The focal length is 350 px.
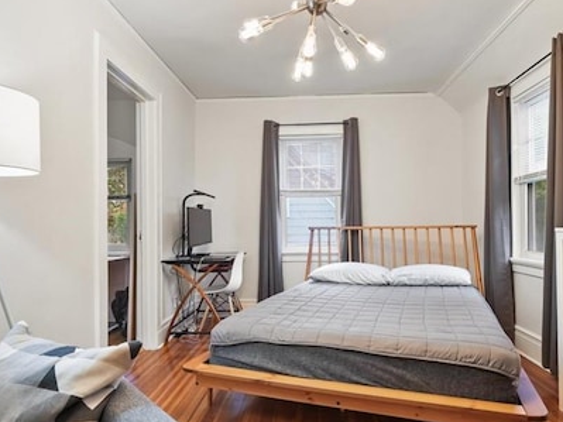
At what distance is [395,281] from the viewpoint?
9.57 feet

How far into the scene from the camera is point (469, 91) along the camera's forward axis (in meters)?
3.35

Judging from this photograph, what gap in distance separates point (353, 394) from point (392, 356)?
9.8 inches

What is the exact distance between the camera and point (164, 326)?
327 cm

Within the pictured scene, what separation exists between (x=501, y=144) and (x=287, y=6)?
83.8 inches

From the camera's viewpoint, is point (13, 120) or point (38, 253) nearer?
point (13, 120)

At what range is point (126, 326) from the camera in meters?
3.63

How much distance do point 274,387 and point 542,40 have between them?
112 inches

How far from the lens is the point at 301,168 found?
422cm

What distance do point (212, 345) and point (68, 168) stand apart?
1249 millimetres

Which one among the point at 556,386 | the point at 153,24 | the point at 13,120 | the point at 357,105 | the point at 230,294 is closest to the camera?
the point at 13,120

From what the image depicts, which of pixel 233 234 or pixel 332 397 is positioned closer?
pixel 332 397

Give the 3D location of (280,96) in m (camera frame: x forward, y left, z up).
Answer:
(4.09, -0.01, 1.34)

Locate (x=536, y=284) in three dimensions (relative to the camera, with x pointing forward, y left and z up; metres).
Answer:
(2.51, -1.97, -0.56)

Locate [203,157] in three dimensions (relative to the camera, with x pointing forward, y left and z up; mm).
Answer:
(4269, 916, 646)

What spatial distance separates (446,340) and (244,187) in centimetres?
308

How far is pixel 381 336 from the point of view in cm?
159

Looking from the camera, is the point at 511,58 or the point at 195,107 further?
the point at 195,107

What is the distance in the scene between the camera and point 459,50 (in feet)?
9.34

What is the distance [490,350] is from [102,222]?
2214mm

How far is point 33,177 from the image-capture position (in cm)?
174

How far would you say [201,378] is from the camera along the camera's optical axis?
187 cm

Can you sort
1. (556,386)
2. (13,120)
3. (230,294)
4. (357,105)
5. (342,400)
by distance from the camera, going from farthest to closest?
(357,105) → (230,294) → (556,386) → (342,400) → (13,120)
